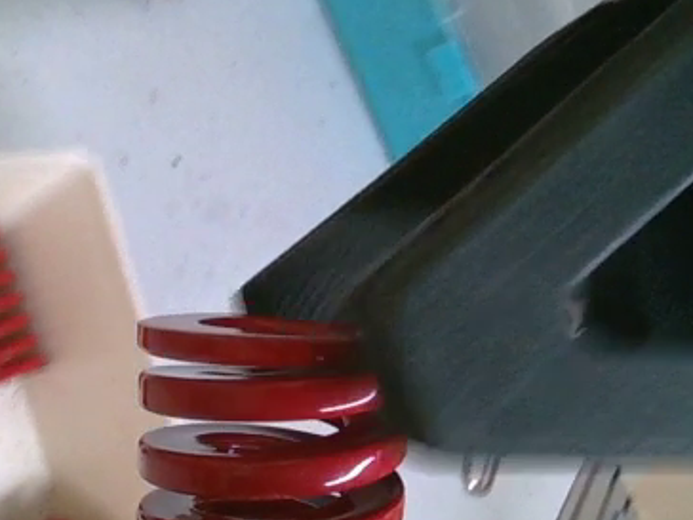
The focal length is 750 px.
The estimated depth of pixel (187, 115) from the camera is 365 mm.
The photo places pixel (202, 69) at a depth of 384 mm.
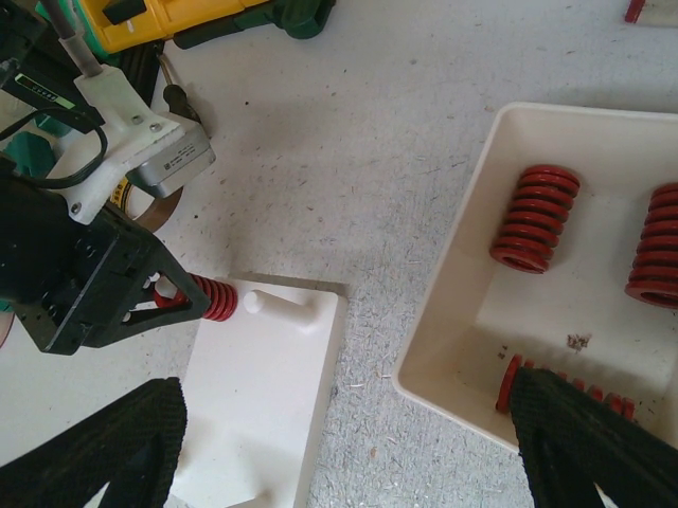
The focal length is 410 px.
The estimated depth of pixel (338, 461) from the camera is 248 mm.
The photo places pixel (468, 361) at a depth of 230 mm.
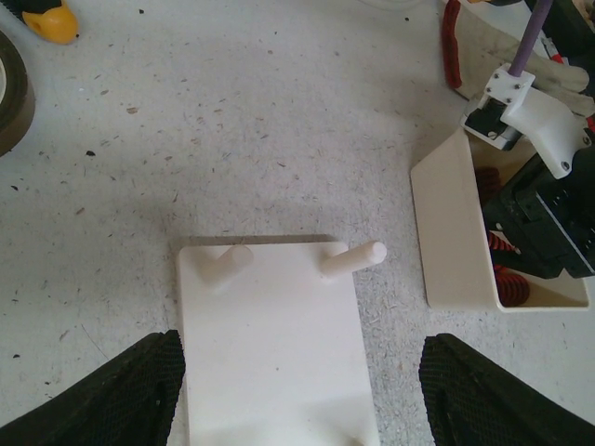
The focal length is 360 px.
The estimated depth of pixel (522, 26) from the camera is 520 mm.
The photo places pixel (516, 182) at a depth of 238 mm.
